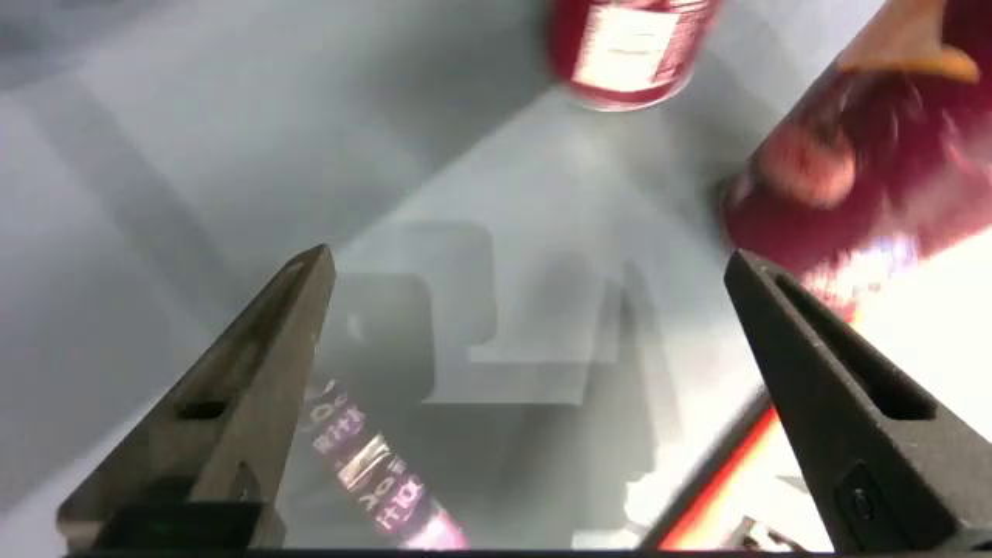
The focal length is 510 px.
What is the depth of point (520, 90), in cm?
21.8
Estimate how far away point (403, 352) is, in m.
0.174
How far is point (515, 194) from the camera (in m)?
0.199
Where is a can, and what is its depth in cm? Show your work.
Pixel: (625, 45)
Endpoints: (551, 55), (696, 55)
Apparent span = 696 - 551 = 145 px
Actual span ≈ 5.5 cm
Distance from the camera = focal length · actual span / apparent span = 510 · 5.5 / 145 = 19.3 cm
